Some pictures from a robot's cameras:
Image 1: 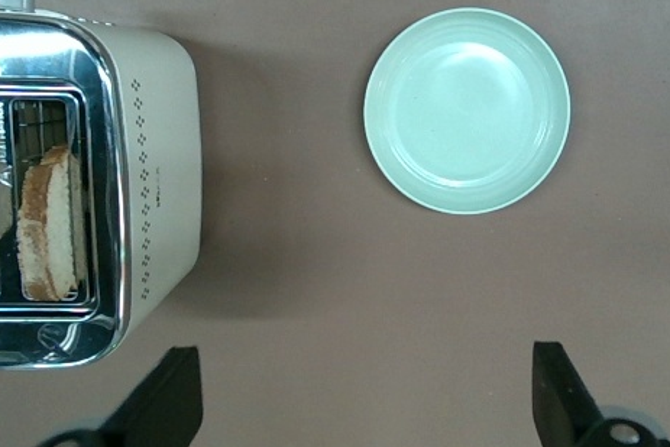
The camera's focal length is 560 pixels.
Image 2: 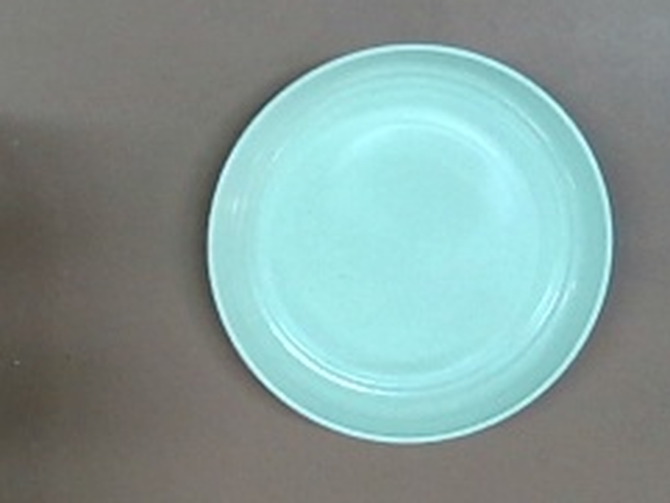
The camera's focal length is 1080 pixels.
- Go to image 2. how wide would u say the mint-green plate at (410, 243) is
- ~20.0 cm
